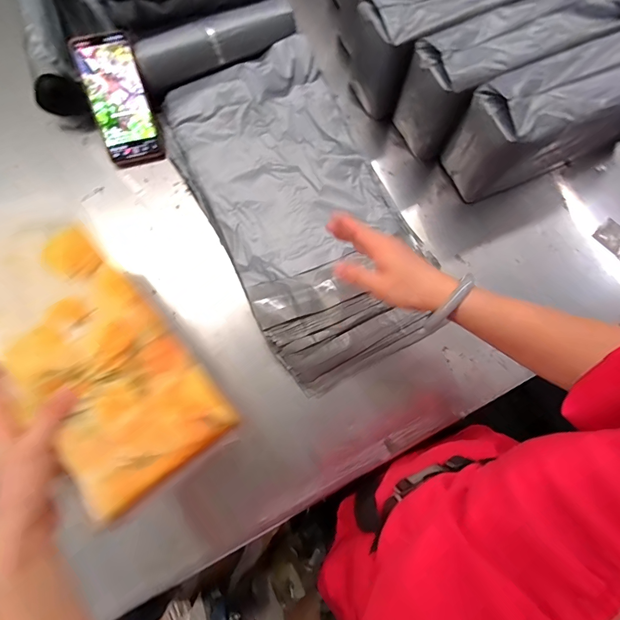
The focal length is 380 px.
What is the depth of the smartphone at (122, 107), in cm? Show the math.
Edge pixels: (96, 34), (139, 163)
Actual size across the line of sight ≈ 19.4 cm
Size in the image = √((139 - 96)² + (163 - 34)²) = 136 px
Distance from the camera = focal length × actual size / size in the image = 380 × 19.4 / 136 = 54.2 cm
